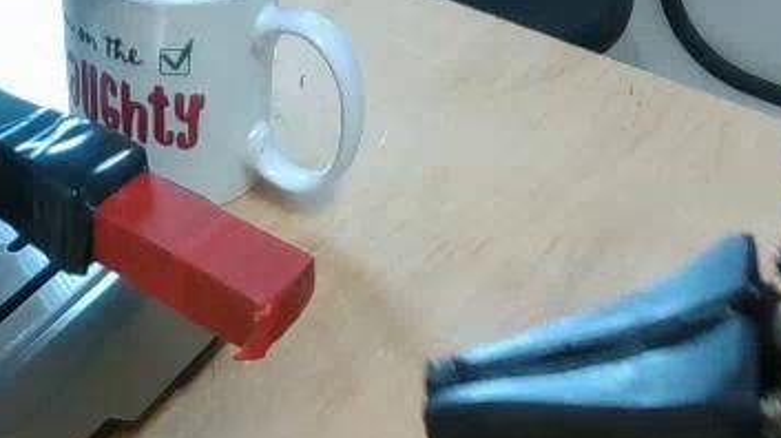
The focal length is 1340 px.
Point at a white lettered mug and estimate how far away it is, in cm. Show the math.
Location: (173, 36)
Edges: (64, 50), (347, 43)
Span in the image = √((347 - 64)² + (50 - 43)²) = 283 px
Physical span ≈ 10.6 cm
Depth = focal length · physical span / span in the image = 1340 · 10.6 / 283 = 50.2 cm
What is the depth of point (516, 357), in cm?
27.5
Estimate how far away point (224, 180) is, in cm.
53.3
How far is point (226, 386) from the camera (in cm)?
47.3
